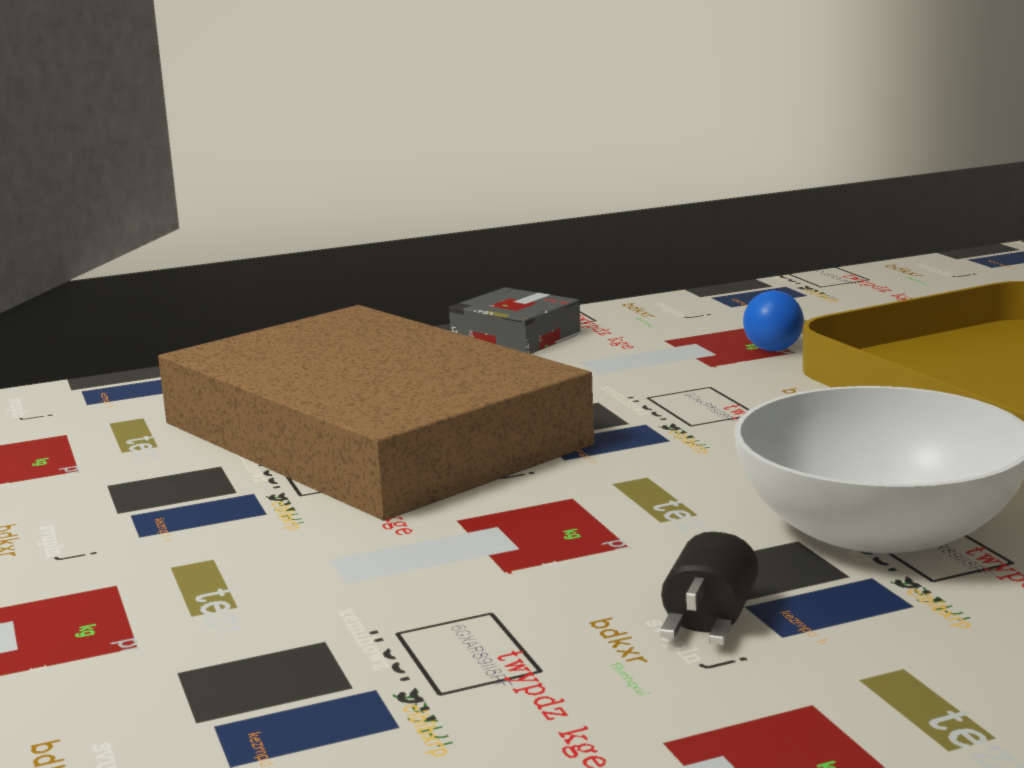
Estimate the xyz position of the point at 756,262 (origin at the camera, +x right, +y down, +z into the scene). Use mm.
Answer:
(824, -409, 5163)

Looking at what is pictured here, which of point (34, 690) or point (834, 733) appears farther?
point (34, 690)

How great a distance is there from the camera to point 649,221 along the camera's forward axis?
585.2 centimetres

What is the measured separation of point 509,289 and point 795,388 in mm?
266

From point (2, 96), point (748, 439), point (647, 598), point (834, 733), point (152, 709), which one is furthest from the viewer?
point (2, 96)

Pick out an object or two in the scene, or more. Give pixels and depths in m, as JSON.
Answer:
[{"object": "charger", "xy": [709, 585], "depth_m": 0.681}, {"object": "bowl", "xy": [882, 454], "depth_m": 0.839}]

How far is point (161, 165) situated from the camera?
19.513ft

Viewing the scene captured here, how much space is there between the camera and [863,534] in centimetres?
73.0

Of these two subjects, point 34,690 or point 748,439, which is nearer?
point 34,690

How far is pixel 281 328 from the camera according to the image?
1032mm

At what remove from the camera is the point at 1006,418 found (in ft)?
2.599

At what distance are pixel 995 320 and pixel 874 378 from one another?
0.209 meters

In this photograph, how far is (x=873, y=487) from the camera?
70.9 cm

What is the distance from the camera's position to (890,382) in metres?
0.953

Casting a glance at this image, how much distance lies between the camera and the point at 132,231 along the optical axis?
5.754m

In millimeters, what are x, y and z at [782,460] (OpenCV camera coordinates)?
(146, 41, 826)

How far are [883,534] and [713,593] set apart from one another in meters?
0.100

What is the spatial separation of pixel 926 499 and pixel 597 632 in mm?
165
